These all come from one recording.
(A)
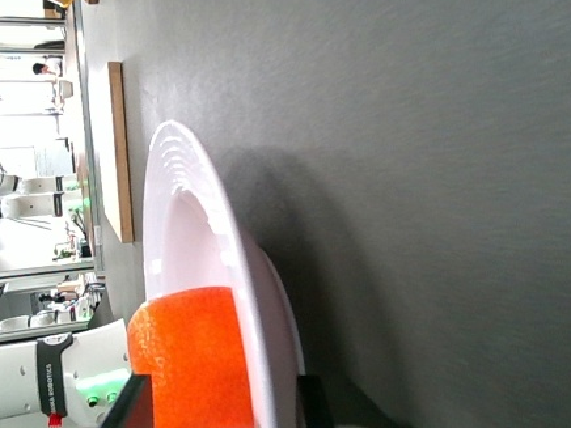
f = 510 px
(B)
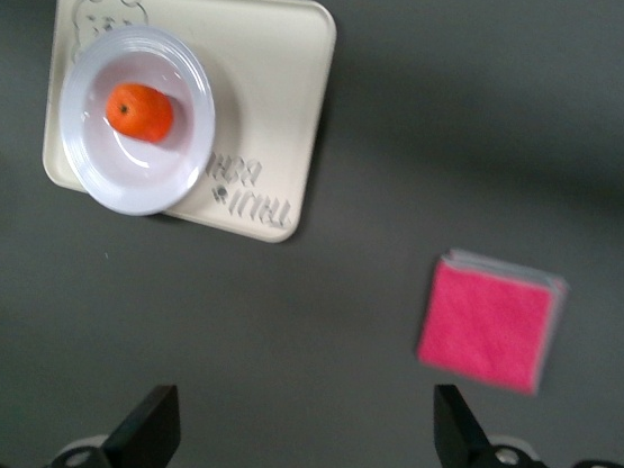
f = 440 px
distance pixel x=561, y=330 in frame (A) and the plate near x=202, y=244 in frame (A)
19.1cm
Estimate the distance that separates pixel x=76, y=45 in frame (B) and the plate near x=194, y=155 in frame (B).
24.1cm
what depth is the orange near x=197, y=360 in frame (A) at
18.0cm
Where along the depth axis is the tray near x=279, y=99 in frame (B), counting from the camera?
50.8cm
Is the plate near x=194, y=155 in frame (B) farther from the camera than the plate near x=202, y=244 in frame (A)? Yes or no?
yes
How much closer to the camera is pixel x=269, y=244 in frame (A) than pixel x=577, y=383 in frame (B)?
21.2cm
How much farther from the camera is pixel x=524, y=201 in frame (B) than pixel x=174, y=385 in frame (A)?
25.6cm
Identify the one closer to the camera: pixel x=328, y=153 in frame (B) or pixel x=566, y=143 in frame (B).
pixel x=566, y=143 in frame (B)
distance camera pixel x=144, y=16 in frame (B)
55.9cm
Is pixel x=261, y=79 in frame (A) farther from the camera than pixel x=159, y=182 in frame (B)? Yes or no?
no
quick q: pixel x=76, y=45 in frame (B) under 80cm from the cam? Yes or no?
yes
